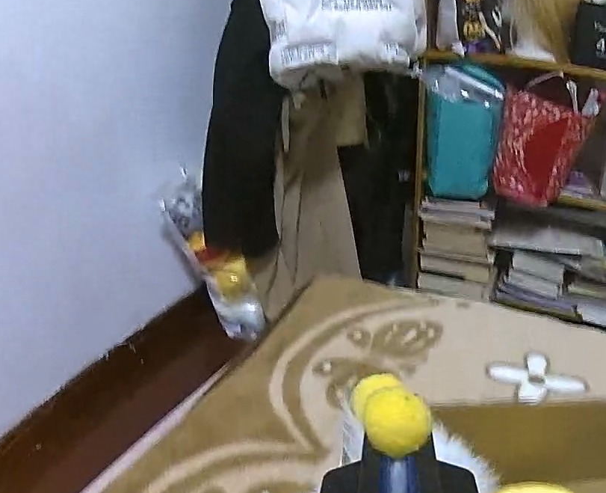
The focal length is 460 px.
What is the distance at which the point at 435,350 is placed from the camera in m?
0.525

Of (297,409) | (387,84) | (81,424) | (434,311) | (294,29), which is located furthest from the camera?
(387,84)

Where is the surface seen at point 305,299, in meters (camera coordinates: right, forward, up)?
(0.003, 0.713, -0.082)

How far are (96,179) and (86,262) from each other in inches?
7.95

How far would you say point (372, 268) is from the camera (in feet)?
4.264

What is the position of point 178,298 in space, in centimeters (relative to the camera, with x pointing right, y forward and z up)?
(-38.4, 137.7, -14.9)

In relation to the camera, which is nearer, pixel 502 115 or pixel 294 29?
pixel 294 29

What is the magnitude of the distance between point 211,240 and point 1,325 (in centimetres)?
58.3

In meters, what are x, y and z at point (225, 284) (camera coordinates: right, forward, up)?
(-0.216, 1.261, -0.100)

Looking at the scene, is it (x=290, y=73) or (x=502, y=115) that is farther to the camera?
(x=502, y=115)

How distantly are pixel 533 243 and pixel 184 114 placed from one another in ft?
3.302

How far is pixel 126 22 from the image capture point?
39.86 inches

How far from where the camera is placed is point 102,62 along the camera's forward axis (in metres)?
0.994

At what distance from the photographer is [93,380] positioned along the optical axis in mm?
1129

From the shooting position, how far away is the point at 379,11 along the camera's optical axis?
80.5cm

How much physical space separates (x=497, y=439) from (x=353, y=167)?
3.281ft

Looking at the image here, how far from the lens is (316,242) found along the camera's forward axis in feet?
4.106

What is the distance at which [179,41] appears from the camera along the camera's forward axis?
3.771 ft

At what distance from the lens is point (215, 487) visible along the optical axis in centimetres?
38.2

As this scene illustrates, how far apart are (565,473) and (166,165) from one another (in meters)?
1.164

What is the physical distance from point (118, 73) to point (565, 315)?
4.362ft

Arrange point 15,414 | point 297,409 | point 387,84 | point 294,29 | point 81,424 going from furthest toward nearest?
point 387,84
point 81,424
point 15,414
point 294,29
point 297,409

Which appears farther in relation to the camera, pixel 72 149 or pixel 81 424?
pixel 81 424
